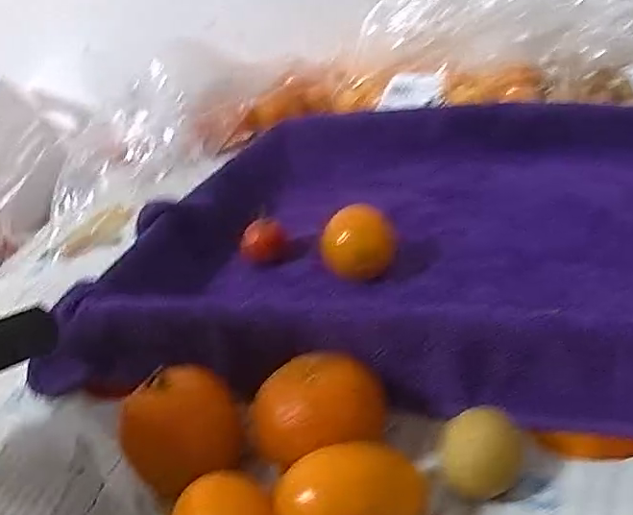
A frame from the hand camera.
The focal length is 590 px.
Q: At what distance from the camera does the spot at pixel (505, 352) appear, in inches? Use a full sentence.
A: The distance between the lens and the spot at pixel (505, 352) is 6.4 inches.
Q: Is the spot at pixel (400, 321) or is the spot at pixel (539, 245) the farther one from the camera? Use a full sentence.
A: Comparing the spot at pixel (539, 245) and the spot at pixel (400, 321), the more distant object is the spot at pixel (539, 245).
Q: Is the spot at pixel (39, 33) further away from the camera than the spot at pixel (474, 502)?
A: yes
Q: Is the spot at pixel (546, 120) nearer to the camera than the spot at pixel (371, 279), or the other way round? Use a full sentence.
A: Looking at the spot at pixel (371, 279) and the spot at pixel (546, 120), the camera sits closer to the spot at pixel (371, 279).
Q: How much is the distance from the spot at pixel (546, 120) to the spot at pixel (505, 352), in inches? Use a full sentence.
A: The estimated distance from the spot at pixel (505, 352) to the spot at pixel (546, 120) is 8.0 inches.
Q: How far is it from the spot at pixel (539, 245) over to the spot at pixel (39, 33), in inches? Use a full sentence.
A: The 3D distance between the spot at pixel (539, 245) and the spot at pixel (39, 33) comes to 27.9 inches.
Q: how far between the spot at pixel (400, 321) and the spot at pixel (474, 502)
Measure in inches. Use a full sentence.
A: As the crow flies, the spot at pixel (400, 321) to the spot at pixel (474, 502) is 2.3 inches.
